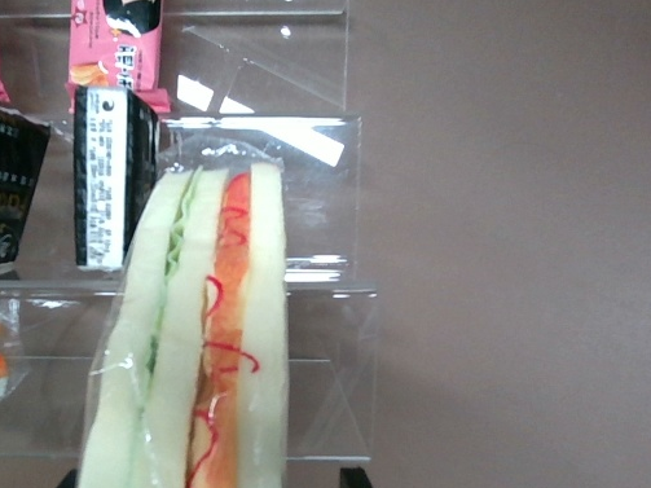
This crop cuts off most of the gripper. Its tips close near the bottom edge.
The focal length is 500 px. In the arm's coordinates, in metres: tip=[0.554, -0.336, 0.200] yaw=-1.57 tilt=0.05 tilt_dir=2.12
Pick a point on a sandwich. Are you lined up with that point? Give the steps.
Sandwich: at (184, 387)
Going straight down, the gripper lands at: (221, 480)
Gap right in the image ≈ -0.008 m
Gap up in the image ≈ 0.035 m
Image right, in the arm's axes = (cos(yaw), sin(yaw)) = (cos(-1.57), sin(-1.57)) = (0.001, -1.000)
Image up, in the arm's axes = (-sin(yaw), cos(yaw)) = (1.000, 0.001)
Move = gap right · image right + gap up · image up = -0.008 · (0.001, -1.000) + 0.035 · (1.000, 0.001) = (0.035, 0.008) m
Target = tip + move = (0.554, -0.336) + (0.035, 0.008) = (0.589, -0.328) m
Distance to move = √(0.035² + 0.008²) = 0.036 m
Lined up (within 0.02 m)? 0.036 ≥ 0.02, so no
